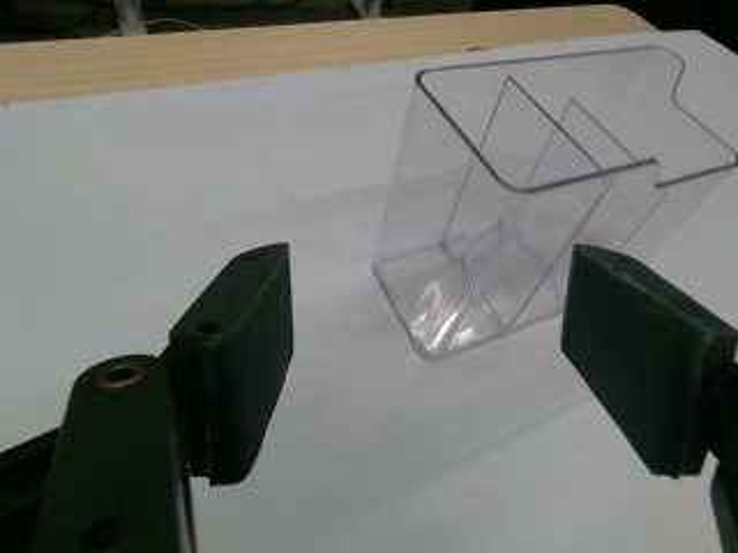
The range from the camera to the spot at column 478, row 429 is 7.9 inches.
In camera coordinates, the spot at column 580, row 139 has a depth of 8.1 inches.
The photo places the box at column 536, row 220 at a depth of 5.9 inches.
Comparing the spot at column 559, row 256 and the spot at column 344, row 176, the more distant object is the spot at column 344, row 176.
